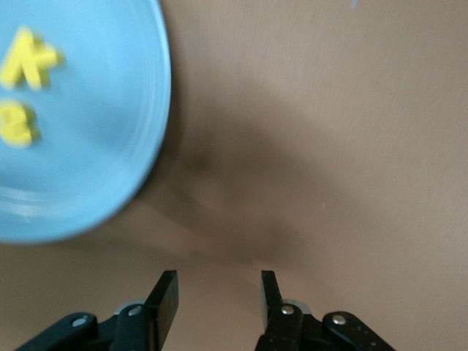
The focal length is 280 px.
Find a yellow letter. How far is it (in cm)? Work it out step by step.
Position in the image: (30, 58)
Edge pixels: (12, 88), (42, 42)
Apparent size = √((42 − 12)² + (88 − 42)²) = 55 px
Physical size ≈ 3.3 cm
Distance = focal length × physical size / apparent size = 280 × 3.3 / 55 = 16.8 cm
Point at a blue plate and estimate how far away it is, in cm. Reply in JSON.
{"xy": [101, 111], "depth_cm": 16.7}
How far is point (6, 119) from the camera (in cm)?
16.8
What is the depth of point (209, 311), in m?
0.21
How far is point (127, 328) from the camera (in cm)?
10.1
